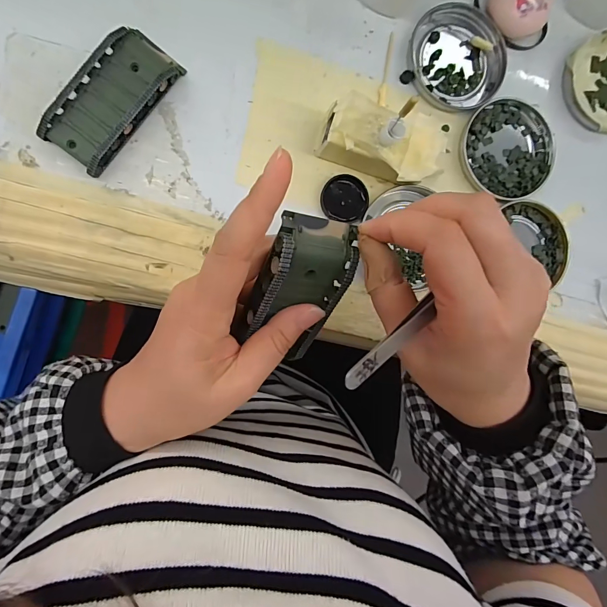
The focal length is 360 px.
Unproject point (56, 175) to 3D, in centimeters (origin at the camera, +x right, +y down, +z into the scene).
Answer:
(-16.7, -8.7, 23.2)

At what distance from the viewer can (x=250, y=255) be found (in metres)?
0.154

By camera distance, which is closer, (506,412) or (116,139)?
(506,412)

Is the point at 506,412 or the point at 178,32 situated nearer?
the point at 506,412

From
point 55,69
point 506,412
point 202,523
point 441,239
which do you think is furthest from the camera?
point 55,69

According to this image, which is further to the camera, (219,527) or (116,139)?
(116,139)

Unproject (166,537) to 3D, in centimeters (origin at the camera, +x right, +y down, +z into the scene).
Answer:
(-6.1, 10.2, 16.3)

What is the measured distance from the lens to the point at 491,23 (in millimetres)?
286

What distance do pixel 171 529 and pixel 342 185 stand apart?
236 millimetres

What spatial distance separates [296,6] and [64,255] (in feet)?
0.803

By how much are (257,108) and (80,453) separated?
248mm

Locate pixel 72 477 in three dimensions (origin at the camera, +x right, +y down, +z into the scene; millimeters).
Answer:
(-122, 91, 191)

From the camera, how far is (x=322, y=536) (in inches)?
7.17

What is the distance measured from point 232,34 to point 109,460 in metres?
0.294

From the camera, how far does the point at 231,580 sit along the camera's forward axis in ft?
0.531

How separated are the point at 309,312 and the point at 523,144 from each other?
251mm

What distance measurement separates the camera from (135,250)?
0.240 m

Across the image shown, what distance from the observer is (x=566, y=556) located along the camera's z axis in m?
0.275

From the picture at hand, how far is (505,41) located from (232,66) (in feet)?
0.704

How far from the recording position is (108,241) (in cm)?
23.4

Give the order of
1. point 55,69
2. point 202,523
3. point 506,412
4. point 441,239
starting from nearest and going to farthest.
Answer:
point 441,239
point 202,523
point 506,412
point 55,69

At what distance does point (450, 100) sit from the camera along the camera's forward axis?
287 mm

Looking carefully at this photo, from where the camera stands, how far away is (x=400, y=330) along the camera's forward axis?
16.5cm
